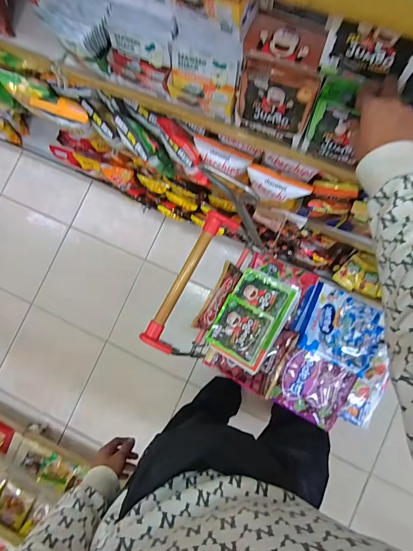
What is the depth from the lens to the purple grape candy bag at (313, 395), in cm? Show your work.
Edge pixels: (282, 371), (344, 404)
True size across the view ~ 15.9 cm
Apparent size = sqrt((344 - 282)**2 + (404 - 371)**2) = 70 px
Focal length ~ 320 px
Distance from the camera = focal length * true size / apparent size = 320 * 15.9 / 70 = 72.7 cm
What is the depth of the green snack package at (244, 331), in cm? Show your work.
Edge pixels: (253, 309), (226, 357)
True size across the view ~ 12.4 cm
Apparent size = sqrt((253 - 226)**2 + (357 - 309)**2) = 55 px
Distance from the camera = focal length * true size / apparent size = 320 * 12.4 / 55 = 72.1 cm
